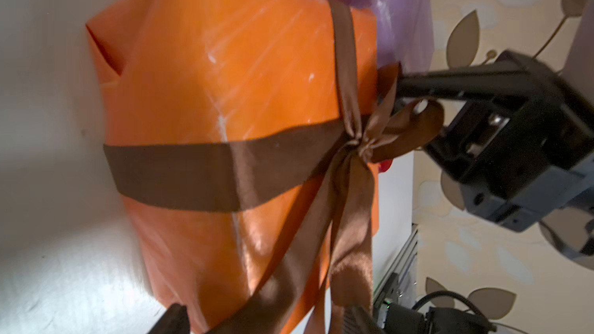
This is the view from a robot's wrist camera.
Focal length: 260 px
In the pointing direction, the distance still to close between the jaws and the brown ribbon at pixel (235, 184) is 0.008 m.
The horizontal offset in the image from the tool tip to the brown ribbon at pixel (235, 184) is 0.010 m left.
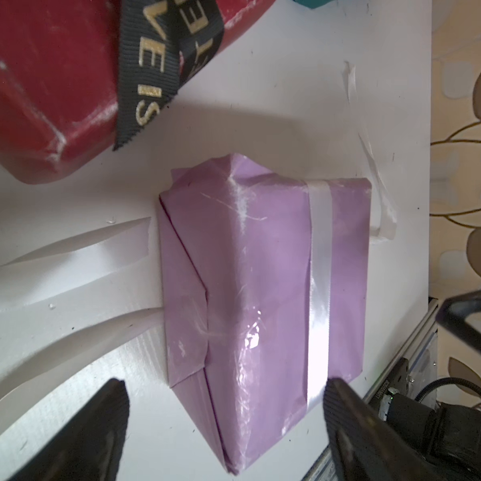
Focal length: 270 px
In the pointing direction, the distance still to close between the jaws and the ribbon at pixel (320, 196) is 0.086 m.
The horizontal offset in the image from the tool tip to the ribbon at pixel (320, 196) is 0.054 m right.
